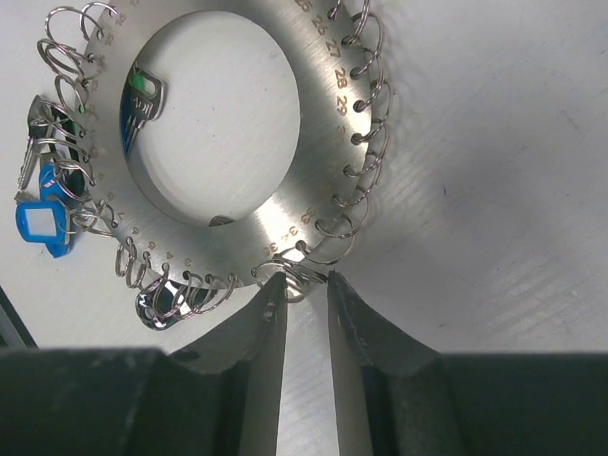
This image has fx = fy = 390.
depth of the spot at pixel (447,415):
0.03 metres
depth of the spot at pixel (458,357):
0.03 metres
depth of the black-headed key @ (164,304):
0.18 metres
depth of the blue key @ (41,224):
0.20 metres
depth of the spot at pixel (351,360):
0.07 metres
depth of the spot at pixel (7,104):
0.22 metres
